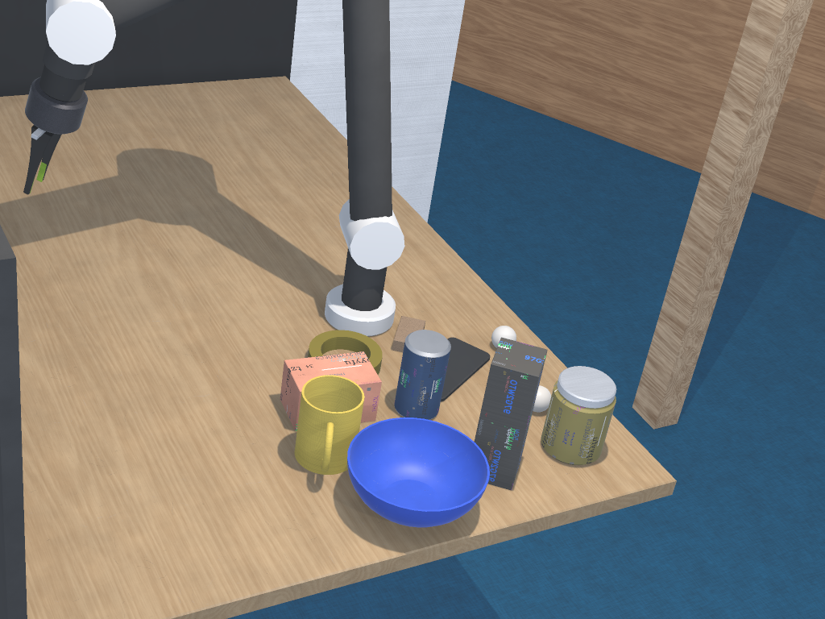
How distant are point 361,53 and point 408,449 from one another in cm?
55.0

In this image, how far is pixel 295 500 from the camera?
1673mm

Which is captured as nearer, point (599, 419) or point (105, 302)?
point (599, 419)

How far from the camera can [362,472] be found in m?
1.704

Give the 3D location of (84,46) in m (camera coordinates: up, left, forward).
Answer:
(0.332, 0.415, 1.614)

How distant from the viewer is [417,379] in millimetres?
1806

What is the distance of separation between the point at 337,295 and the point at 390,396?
22.9 cm

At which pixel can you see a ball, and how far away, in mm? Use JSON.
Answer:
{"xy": [503, 333], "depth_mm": 2013}

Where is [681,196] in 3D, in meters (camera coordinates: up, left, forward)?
(0.396, -0.941, 4.470)

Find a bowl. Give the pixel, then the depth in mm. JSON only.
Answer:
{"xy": [416, 471], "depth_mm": 1746}

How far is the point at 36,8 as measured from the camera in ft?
8.120

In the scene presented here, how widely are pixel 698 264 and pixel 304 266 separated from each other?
123.4 cm

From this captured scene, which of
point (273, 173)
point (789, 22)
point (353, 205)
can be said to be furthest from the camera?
point (789, 22)

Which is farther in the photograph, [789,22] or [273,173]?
[789,22]

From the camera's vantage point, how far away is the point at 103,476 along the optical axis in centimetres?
165.9

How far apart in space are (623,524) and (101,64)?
1547 mm

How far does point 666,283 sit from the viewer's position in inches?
155.23

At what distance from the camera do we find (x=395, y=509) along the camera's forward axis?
159.7cm

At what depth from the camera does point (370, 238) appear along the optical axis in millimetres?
1921
